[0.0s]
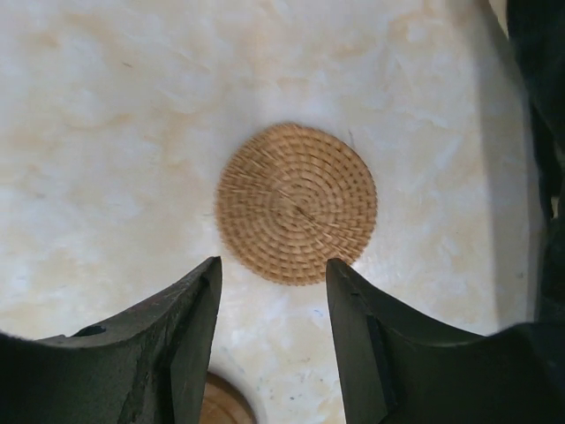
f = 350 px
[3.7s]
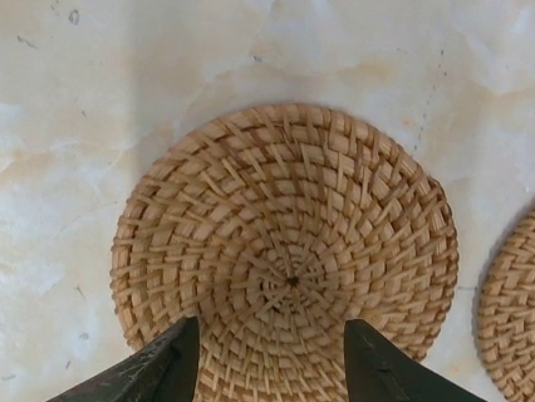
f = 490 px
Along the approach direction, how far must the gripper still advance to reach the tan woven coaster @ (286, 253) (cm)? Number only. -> 1.7
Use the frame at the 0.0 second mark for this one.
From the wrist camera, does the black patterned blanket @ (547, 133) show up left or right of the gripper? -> right
